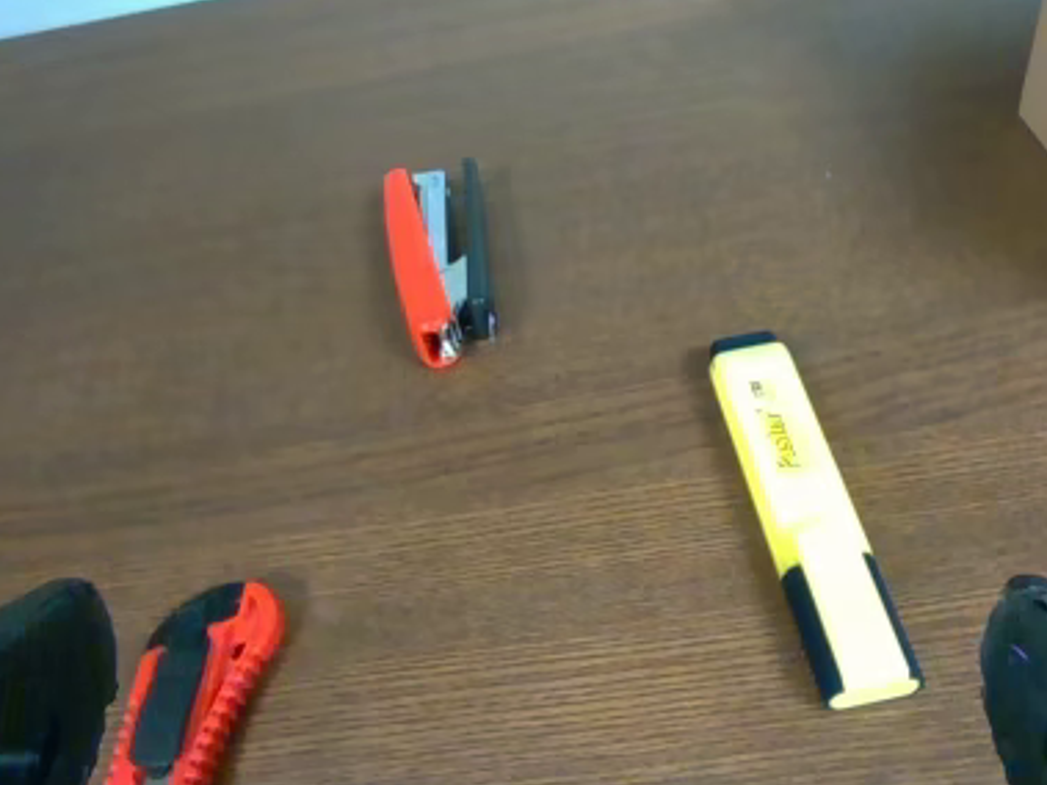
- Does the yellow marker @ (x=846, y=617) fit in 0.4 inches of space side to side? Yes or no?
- No
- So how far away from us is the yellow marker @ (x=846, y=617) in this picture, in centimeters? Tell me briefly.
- The z-distance from the camera to the yellow marker @ (x=846, y=617) is 21.8 centimeters.
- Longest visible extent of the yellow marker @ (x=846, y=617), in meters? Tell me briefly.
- Physically, the yellow marker @ (x=846, y=617) is about 0.113 meters in length.
